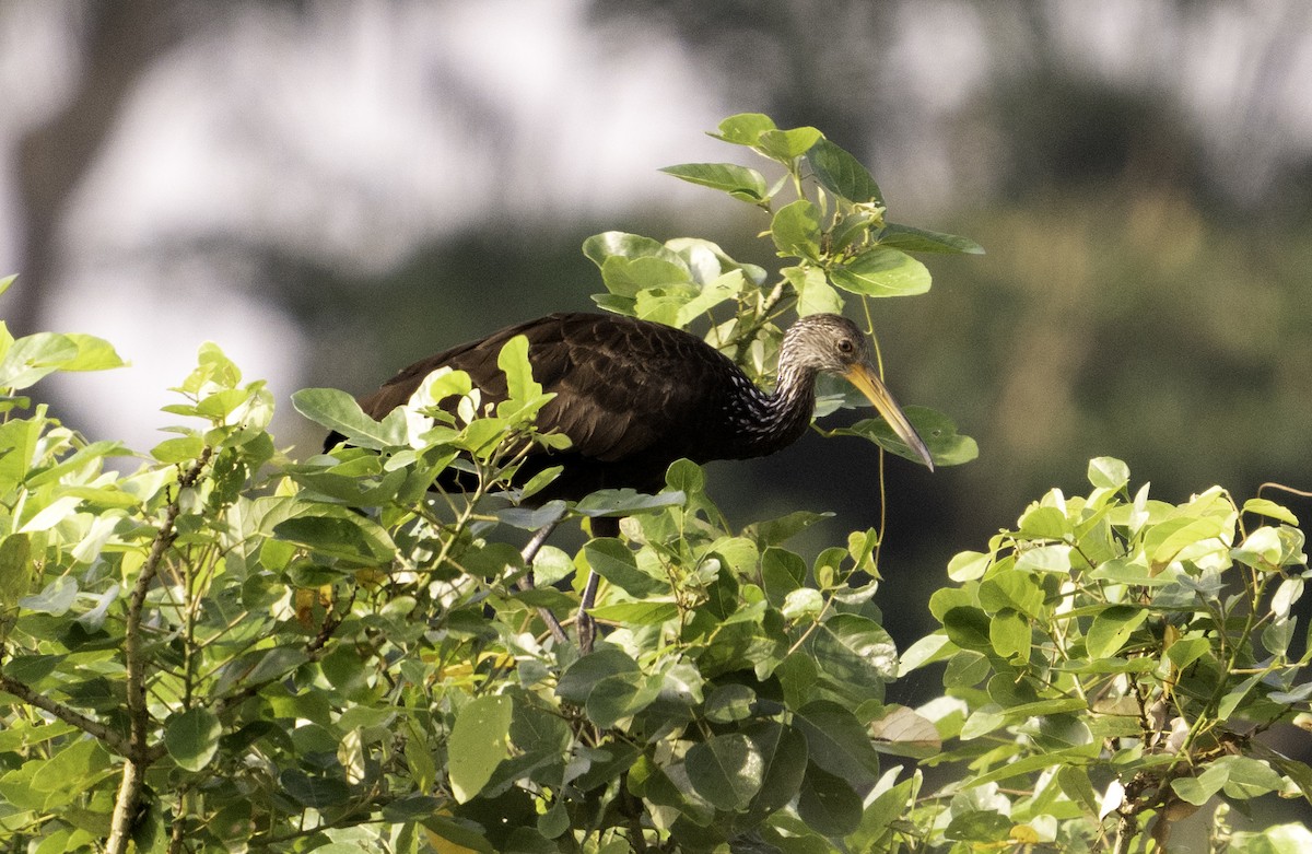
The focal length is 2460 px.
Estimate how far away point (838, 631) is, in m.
1.423
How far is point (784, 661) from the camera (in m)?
1.404
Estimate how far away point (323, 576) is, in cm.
136.3
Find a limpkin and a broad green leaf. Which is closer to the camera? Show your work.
Limpkin: at (652, 398), depth ≈ 212.0 cm
Broad green leaf: at (926, 431), depth ≈ 176.1 cm
Depths: 176.1 < 212.0
Closer to the camera: broad green leaf
